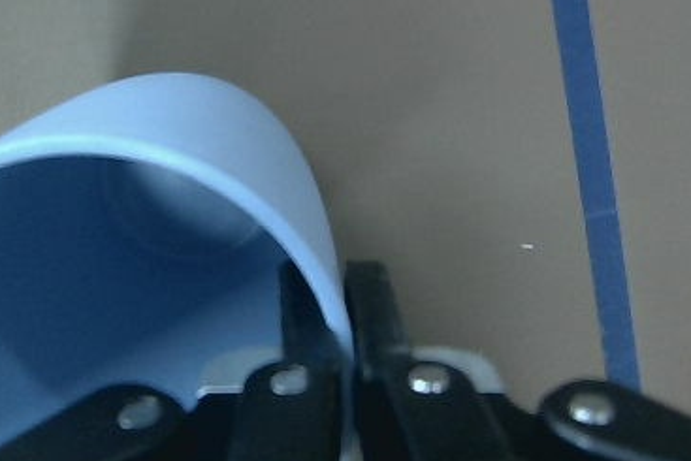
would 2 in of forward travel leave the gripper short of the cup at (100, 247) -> yes
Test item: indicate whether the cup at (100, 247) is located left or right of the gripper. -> left
